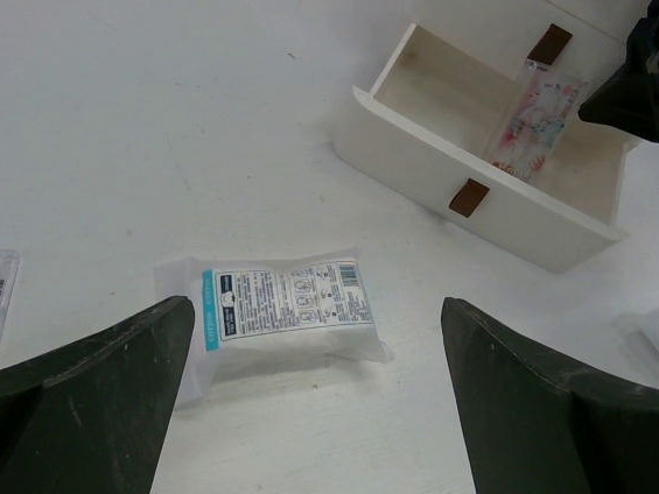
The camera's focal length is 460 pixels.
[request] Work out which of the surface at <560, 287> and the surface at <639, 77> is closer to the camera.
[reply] the surface at <639, 77>
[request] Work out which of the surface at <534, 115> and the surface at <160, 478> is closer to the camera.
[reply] the surface at <160, 478>
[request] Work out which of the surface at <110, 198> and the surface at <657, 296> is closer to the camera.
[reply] the surface at <110, 198>
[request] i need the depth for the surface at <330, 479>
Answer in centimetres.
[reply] around 32.3 centimeters
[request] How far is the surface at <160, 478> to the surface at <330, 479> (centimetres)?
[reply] around 11.7 centimeters
